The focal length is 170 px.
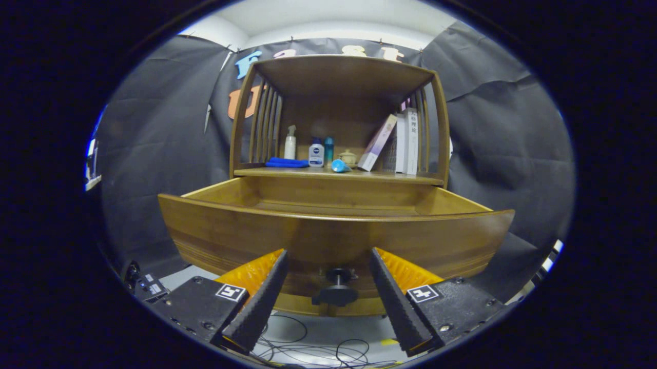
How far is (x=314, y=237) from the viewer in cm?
14.0

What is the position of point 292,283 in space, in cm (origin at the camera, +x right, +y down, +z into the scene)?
(-4.7, 12.8, 15.6)

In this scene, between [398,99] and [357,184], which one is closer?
[357,184]

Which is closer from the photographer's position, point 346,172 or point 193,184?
point 346,172

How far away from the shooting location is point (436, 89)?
333mm

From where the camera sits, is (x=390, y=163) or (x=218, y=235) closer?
(x=218, y=235)

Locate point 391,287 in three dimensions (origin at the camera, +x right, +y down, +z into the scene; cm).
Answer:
(3.6, 7.2, 7.9)

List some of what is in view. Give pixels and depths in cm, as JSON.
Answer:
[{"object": "white spray bottle", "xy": [290, 143], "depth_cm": 63.4}, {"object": "small pot", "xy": [348, 157], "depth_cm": 61.6}, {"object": "white lotion bottle", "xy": [316, 154], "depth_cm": 64.8}, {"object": "wooden drawer", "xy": [333, 230], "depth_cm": 13.7}, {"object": "folded blue cloth", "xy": [287, 163], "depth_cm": 55.7}, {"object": "countertop", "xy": [390, 177], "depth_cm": 36.3}]

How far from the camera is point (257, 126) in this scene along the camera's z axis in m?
0.511

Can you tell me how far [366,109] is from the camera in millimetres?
652

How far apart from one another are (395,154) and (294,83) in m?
0.485

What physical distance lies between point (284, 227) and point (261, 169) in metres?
0.349

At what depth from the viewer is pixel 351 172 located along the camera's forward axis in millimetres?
432

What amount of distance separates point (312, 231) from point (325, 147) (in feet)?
1.891

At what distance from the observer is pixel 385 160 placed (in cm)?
66.1

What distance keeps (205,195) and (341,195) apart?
34.1 centimetres

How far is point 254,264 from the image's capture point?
4.15 inches

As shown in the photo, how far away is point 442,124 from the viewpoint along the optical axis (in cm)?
34.4
